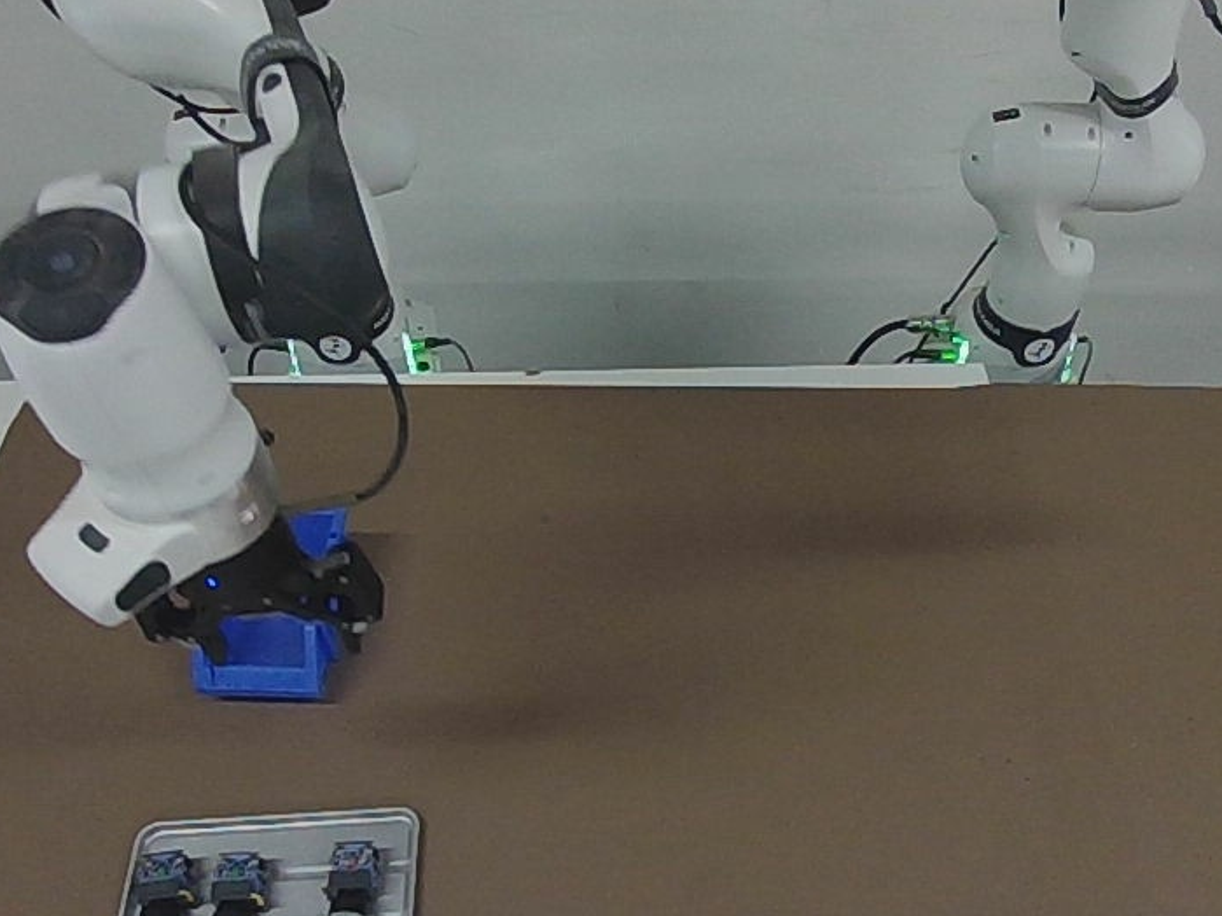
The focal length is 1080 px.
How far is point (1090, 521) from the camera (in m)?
1.131
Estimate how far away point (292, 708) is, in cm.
98.7
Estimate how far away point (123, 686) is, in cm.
99.6
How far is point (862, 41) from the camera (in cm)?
155.6
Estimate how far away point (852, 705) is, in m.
1.003
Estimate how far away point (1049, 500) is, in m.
1.142
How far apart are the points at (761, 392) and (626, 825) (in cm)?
55.1
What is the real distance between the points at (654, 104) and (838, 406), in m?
0.691
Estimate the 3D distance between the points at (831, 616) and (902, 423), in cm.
28.3
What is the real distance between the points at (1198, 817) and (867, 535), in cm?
40.5
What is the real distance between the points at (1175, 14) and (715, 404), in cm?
57.9
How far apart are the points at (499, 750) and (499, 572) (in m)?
0.199
